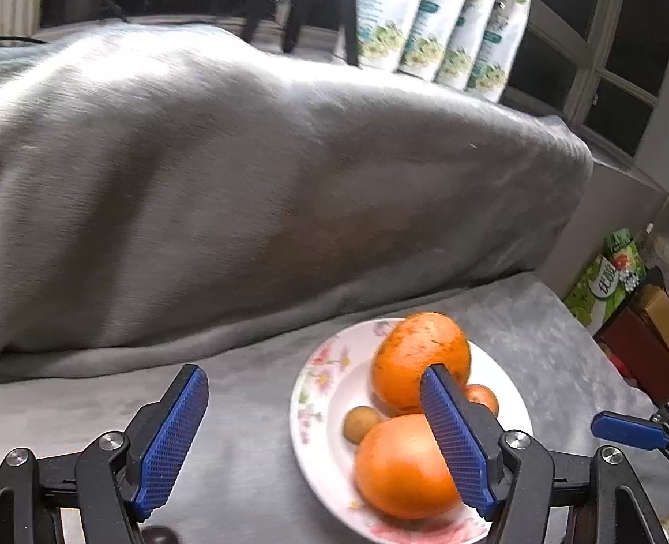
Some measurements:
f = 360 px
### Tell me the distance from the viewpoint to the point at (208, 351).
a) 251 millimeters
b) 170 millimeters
a

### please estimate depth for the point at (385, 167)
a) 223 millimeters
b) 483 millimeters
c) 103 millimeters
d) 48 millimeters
a

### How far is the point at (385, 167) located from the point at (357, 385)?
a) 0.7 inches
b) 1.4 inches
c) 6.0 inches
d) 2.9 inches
c

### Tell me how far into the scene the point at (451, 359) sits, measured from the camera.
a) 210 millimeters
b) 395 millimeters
a

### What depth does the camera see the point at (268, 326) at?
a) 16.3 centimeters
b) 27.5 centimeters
b

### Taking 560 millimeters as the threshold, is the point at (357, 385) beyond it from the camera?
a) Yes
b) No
b

